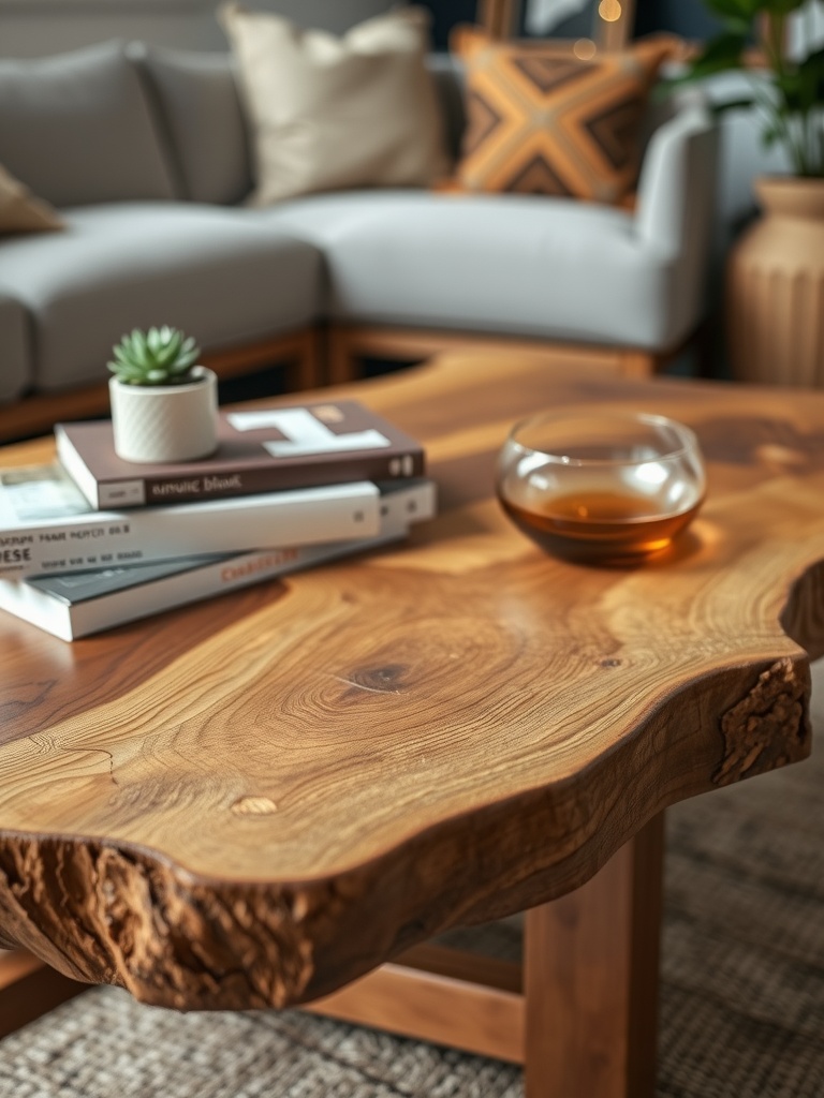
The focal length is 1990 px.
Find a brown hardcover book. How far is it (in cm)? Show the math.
Position in the image: (246, 457)
Endpoints: (69, 470), (417, 444)
Apparent span = √((417 − 69)² + (470 − 444)²) = 349 px
Physical span ≈ 23.4 cm
Distance from the camera = focal length × physical span / apparent span = 1990 × 23.4 / 349 = 133.4 cm
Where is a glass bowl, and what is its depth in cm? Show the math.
Position in the image: (601, 484)
Endpoints: (498, 478), (704, 486)
Apparent span = √((704 − 498)² + (486 − 478)²) = 206 px
Physical span ≈ 13.6 cm
Distance from the camera = focal length × physical span / apparent span = 1990 × 13.6 / 206 = 131.4 cm
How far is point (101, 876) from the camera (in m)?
1.07
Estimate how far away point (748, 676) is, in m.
1.20
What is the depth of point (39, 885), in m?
1.08
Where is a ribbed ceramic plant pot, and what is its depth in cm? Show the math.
Position in the image: (165, 419)
Endpoints: (113, 426), (217, 412)
Apparent span = √((217 − 113)² + (426 − 412)²) = 105 px
Physical span ≈ 6.8 cm
Distance from the camera = focal length × physical span / apparent span = 1990 × 6.8 / 105 = 128.9 cm
